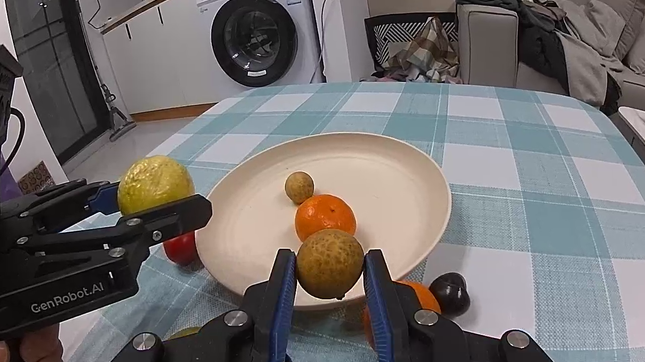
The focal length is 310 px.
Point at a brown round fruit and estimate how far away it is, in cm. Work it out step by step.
Position in the image: (332, 255)
Endpoints: (330, 228), (330, 299)
Apparent size = 299 - 228 = 71 px
Physical size: about 2.7 cm
Depth = focal length * physical size / apparent size = 310 * 2.7 / 71 = 11.8 cm
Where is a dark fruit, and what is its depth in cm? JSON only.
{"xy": [449, 288], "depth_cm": 15.2}
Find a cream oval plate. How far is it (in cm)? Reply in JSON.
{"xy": [396, 190], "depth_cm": 26.0}
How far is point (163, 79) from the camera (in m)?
2.05
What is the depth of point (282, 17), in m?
1.54
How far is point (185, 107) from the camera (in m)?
2.15
